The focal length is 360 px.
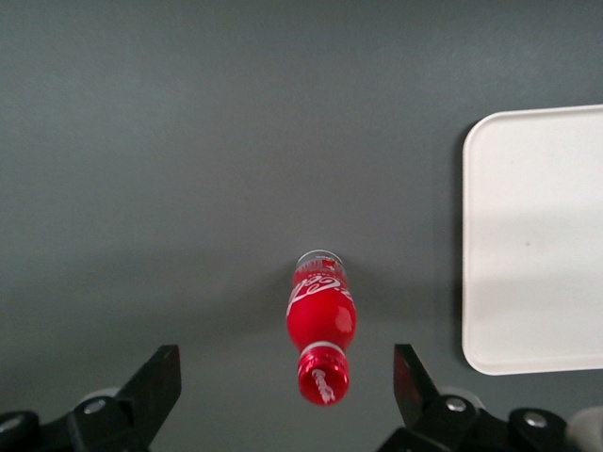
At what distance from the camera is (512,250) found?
14.57 inches

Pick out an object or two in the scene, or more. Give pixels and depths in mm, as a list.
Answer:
- tray [537,236]: 367 mm
- upright coke bottle [317,325]: 236 mm

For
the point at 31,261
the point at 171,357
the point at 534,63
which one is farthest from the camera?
the point at 31,261

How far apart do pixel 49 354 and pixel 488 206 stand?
1.619 ft

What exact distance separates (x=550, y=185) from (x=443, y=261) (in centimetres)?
12.9

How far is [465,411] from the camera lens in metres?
0.091

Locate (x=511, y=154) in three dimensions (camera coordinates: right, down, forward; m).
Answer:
(0.202, -0.071, 0.354)

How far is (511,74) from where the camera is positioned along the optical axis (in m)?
0.343

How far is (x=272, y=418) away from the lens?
0.406m

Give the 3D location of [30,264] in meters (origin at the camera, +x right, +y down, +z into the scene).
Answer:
(-0.289, 0.040, 0.378)

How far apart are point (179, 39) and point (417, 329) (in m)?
0.377

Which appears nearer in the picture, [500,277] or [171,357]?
[171,357]

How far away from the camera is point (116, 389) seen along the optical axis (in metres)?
0.401

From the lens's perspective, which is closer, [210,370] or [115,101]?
[115,101]

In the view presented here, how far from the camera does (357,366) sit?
1.298 feet

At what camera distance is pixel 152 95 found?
1.143ft

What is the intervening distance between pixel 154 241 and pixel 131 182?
0.064 m

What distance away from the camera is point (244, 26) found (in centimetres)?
33.8
